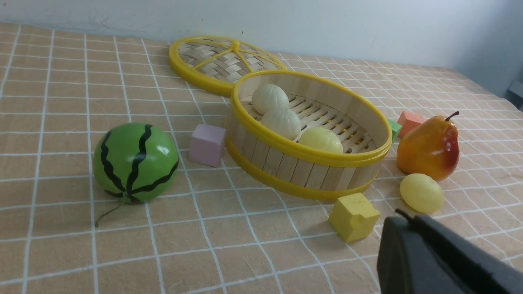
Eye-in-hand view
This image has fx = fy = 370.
- the pink cube at pixel (207, 138) grasp width: 0.039 meters
- the pink cube at pixel (207, 138) depth: 0.423 meters
